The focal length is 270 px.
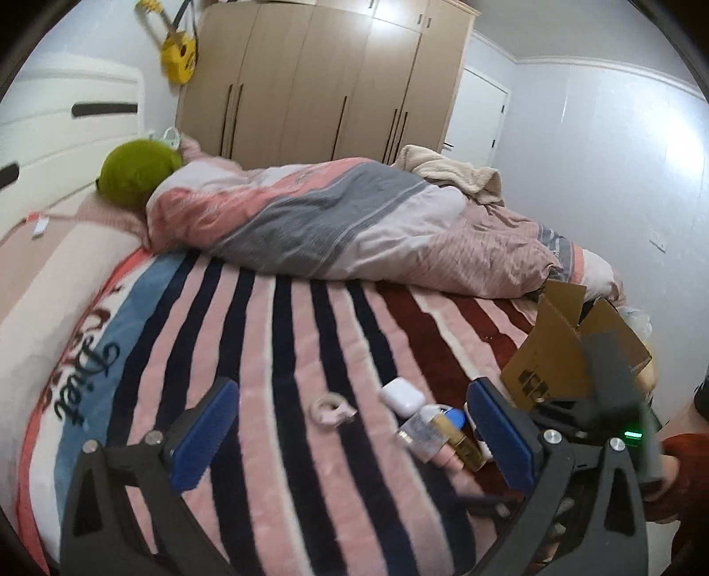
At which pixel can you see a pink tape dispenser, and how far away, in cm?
(330, 410), 28.5 cm

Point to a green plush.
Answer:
(133, 173)

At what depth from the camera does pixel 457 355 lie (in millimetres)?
398

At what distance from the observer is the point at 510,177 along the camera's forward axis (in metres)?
2.35

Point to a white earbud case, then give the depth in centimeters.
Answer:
(401,395), 30.8 centimeters

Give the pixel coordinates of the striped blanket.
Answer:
[284,355]

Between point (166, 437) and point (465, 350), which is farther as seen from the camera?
point (465, 350)

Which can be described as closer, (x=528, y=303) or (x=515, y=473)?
(x=515, y=473)

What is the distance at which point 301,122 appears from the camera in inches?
63.74

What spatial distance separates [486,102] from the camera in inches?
84.25

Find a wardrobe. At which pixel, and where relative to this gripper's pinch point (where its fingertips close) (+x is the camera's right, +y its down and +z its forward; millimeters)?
[319,75], offset (-234, -1614, 1291)

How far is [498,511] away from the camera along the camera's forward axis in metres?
0.12

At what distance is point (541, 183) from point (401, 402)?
2.72 m

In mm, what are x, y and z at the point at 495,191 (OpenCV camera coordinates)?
(562, -433, 910)

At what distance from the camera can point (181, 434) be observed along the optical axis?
0.07 m

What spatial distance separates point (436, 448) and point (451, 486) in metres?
0.05

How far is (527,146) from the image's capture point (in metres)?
2.04

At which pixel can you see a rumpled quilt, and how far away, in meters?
(355, 226), 0.502 meters

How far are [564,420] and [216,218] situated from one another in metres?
0.56

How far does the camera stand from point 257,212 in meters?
0.47

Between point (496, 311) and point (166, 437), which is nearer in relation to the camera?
point (166, 437)

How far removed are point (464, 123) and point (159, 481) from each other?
3.21m

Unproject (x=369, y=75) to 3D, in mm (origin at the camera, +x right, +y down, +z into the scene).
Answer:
(122, -1636, 1481)
